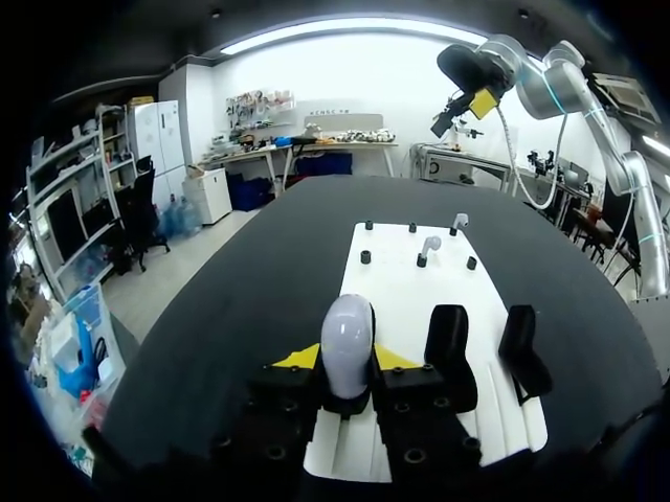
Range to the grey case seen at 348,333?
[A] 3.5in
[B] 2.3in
[A] 3.5in

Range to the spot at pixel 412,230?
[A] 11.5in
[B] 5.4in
[A] 11.5in

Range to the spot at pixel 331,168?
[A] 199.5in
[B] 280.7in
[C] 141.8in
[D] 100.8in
[D] 100.8in

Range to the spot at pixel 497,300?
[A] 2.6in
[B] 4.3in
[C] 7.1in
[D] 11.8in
[C] 7.1in

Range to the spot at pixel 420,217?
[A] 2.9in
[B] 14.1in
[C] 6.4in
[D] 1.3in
[B] 14.1in

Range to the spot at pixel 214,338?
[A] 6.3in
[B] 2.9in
[A] 6.3in

